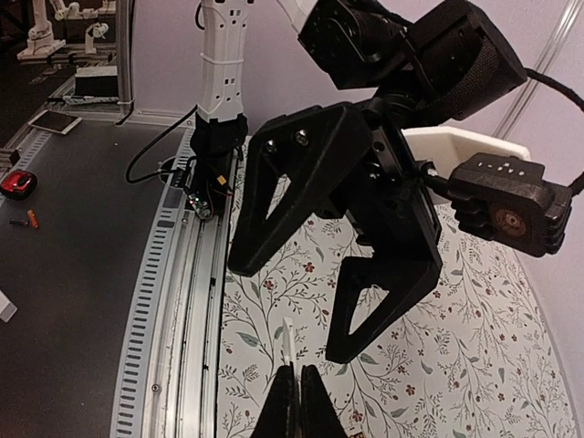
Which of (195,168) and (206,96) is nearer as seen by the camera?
(206,96)

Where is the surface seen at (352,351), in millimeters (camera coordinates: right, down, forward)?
(32, 73, 157)

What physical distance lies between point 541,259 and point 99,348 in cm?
91.5

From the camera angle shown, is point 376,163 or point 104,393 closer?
point 376,163

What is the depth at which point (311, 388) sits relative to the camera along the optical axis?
2.95 inches

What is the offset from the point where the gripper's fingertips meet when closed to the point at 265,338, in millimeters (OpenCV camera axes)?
(-39, 114, 315)

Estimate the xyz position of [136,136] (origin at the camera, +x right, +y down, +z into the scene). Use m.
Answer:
(-0.350, -0.181, 0.620)

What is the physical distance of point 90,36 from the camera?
813 mm

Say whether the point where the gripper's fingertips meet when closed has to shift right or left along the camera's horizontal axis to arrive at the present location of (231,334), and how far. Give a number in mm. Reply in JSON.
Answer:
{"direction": "left", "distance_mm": 86}

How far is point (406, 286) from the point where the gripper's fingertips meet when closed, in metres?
0.100

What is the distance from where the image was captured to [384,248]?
0.195 meters

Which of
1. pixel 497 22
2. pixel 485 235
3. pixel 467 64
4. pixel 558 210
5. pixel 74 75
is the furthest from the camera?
pixel 74 75

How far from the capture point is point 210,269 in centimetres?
45.8

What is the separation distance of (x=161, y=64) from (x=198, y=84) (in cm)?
10.0

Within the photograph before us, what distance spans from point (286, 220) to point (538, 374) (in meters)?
0.676

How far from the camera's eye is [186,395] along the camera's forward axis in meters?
0.327

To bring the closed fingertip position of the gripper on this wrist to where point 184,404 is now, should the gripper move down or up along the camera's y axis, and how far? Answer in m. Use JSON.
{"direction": "down", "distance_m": 0.176}

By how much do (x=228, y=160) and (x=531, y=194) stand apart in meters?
0.521

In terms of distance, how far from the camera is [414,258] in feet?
0.582

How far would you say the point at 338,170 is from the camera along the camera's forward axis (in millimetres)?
121

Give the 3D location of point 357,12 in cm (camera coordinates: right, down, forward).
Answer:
(4.7, -15.2, 19.4)

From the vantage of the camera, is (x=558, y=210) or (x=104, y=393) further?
(x=104, y=393)

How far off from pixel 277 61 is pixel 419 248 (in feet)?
1.956

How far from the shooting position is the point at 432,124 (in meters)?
0.186

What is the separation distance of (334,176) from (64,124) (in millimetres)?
765

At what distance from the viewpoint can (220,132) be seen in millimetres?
473

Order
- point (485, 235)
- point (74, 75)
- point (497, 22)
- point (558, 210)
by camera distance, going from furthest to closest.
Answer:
point (74, 75) → point (497, 22) → point (485, 235) → point (558, 210)
